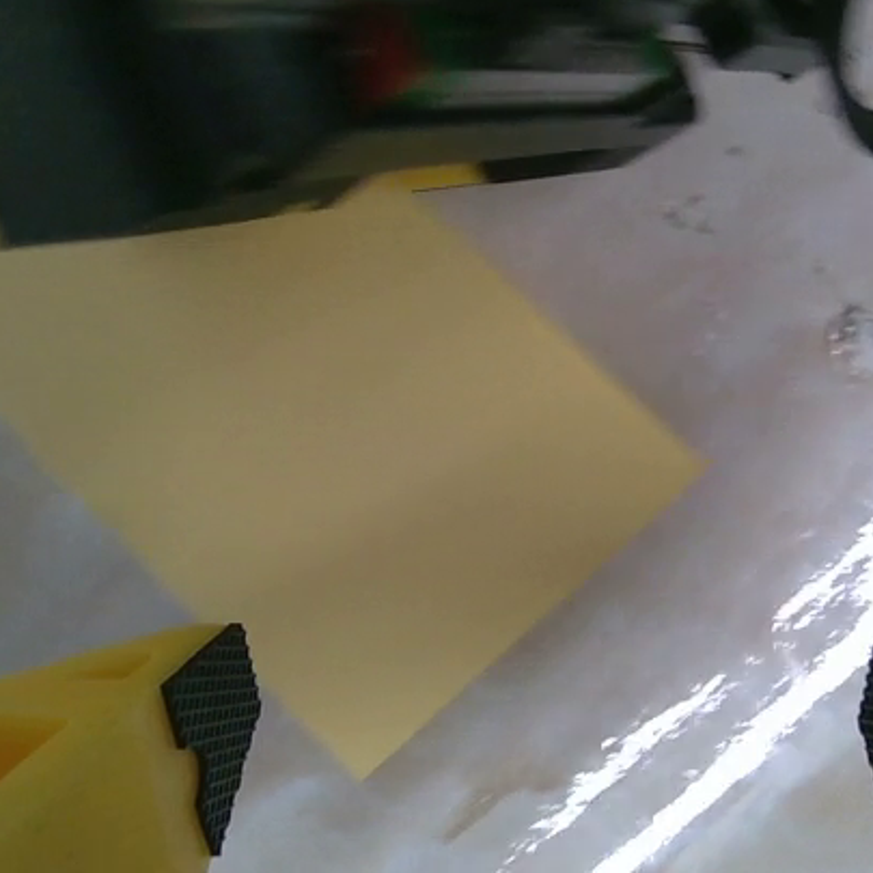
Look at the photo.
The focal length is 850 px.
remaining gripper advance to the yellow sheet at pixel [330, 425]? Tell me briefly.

Around 69 mm forward.

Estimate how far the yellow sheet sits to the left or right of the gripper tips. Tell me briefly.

For the yellow sheet: 43 mm to the left.

